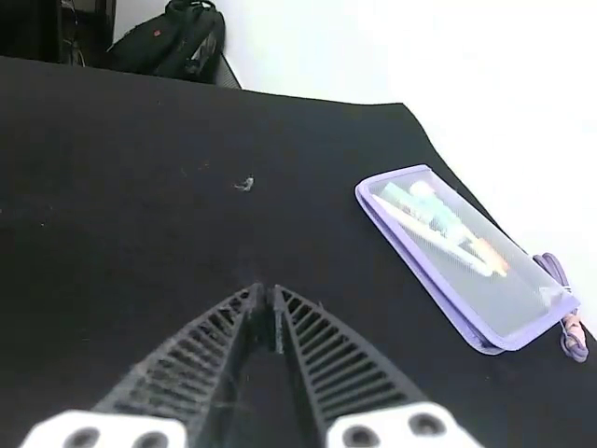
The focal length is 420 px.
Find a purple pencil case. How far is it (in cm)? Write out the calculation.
Pixel: (457, 253)
Opposite edges: (363, 181), (540, 334)
Size in the image = √((540 - 363)² + (334 - 181)²) = 234 px
Physical size ≈ 20.5 cm
Distance from the camera = focal length × physical size / size in the image = 420 × 20.5 / 234 = 36.8 cm
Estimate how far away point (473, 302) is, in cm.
36.6
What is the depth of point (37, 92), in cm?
36.5
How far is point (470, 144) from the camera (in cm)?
57.6
